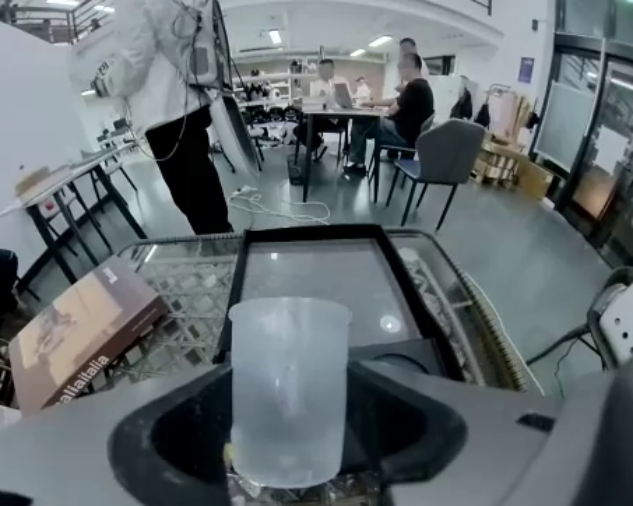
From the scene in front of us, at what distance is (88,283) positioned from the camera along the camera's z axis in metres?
0.202

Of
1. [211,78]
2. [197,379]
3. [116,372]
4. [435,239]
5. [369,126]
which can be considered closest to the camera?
[197,379]

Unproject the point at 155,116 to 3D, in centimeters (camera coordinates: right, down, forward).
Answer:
(-59.3, -54.3, 59.1)

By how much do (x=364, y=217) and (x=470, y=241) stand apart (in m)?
0.893

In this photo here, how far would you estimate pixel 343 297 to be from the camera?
260 mm

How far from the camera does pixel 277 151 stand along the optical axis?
2.992m

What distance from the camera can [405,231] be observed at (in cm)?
38.6

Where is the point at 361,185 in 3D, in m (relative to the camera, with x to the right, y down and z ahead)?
(0.476, -0.708, 2.181)

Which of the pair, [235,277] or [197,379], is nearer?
[197,379]

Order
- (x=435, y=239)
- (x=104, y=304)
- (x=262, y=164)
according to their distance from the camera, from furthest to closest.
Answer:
(x=262, y=164)
(x=435, y=239)
(x=104, y=304)

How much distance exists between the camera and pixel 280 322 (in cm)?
8.0

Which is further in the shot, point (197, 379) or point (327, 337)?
point (327, 337)

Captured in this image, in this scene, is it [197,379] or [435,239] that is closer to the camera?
[197,379]

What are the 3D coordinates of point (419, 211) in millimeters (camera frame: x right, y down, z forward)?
(929, -370, 1835)

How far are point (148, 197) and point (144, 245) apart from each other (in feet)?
8.083

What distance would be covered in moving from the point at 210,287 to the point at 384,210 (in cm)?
175.7

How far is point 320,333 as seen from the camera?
0.270 ft

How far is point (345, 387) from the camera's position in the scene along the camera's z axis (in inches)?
3.30

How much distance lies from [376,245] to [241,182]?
2.165 meters

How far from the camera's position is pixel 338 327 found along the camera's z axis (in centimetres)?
8.9

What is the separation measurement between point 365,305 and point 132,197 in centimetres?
306.7

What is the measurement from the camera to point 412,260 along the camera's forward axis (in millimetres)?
340

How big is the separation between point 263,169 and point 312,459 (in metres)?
2.668
